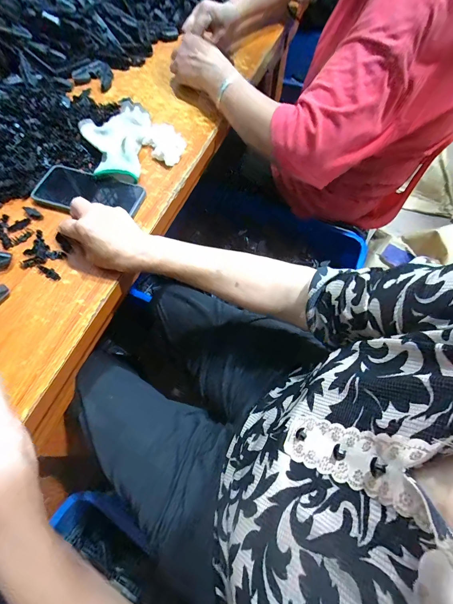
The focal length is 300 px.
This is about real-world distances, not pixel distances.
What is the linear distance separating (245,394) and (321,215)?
0.633 metres

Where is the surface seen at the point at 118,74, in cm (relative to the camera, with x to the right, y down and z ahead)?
(-23.4, -49.1, 64.7)

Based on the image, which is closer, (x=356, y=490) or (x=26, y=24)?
(x=356, y=490)

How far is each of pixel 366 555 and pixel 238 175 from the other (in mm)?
795

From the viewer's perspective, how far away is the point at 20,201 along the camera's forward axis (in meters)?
0.475

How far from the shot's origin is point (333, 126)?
457 mm

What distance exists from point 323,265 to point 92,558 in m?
0.902

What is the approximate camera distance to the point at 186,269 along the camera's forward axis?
0.389m

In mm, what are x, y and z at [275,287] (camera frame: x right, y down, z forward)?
(60, -18, 374)

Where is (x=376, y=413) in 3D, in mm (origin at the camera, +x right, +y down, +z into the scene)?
(111, 82, 222)

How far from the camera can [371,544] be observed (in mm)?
173

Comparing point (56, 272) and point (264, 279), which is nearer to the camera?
point (264, 279)

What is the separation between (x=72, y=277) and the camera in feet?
1.364

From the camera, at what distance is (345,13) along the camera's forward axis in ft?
1.462

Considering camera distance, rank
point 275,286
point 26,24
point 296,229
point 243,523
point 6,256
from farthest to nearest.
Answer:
point 296,229 > point 26,24 > point 6,256 > point 275,286 > point 243,523

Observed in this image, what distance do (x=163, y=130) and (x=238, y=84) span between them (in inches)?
5.82

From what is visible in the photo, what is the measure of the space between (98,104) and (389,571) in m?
0.764

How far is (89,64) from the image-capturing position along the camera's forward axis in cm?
62.5

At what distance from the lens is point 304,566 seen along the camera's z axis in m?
0.191

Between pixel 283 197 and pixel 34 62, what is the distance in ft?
2.044

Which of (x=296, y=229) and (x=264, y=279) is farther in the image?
(x=296, y=229)

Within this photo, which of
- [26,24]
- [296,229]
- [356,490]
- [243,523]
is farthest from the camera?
[296,229]

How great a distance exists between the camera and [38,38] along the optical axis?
607 mm
